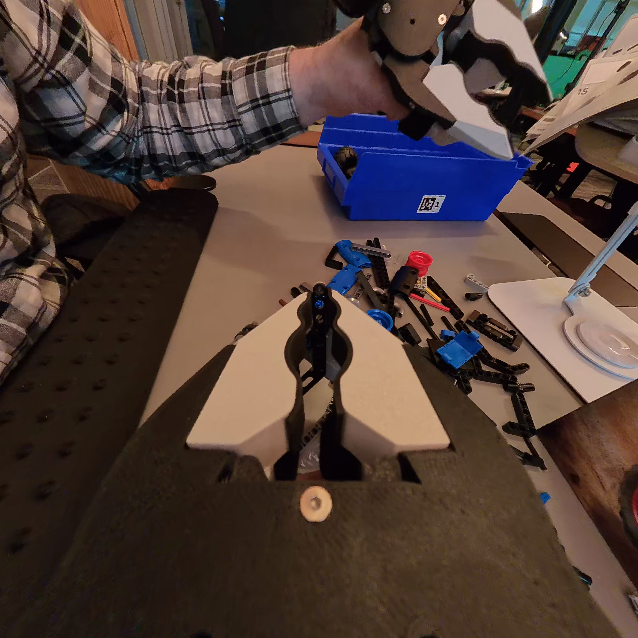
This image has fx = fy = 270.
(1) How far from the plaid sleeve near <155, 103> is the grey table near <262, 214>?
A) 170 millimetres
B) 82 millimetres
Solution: A)
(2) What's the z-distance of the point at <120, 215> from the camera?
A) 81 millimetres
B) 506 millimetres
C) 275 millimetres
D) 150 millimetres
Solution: B)
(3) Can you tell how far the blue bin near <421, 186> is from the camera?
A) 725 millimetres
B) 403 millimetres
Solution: B)
